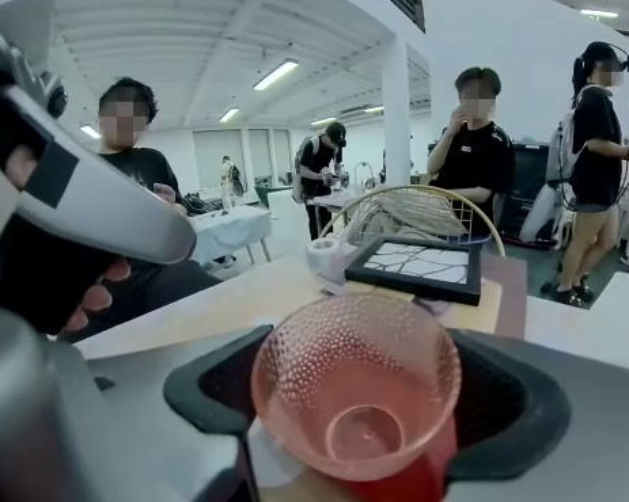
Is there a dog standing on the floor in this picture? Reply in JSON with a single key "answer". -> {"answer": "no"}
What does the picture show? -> A gripper is around a textured pinkish vessel at a table that also holds a black-framed item and a yellow wire basket, with several people in a bright white room behind.
Tell me how far into the scene pixel (499, 53) sits, measured from the camera. Use m. A rough figure will do. Return JSON. -> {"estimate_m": 1.1}
Has the cup located at (357, 377) got more than 0.05 metres of space between it and the camera? Return JSON. -> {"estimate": true}
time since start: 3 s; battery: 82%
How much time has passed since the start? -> 3 seconds have passed since the start.
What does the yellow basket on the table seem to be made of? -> Metal wire, apparently
How far into the scene is pixel (304, 95), counting from the camera? Use m. A rough figure will do. Return JSON. -> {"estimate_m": 3.5}
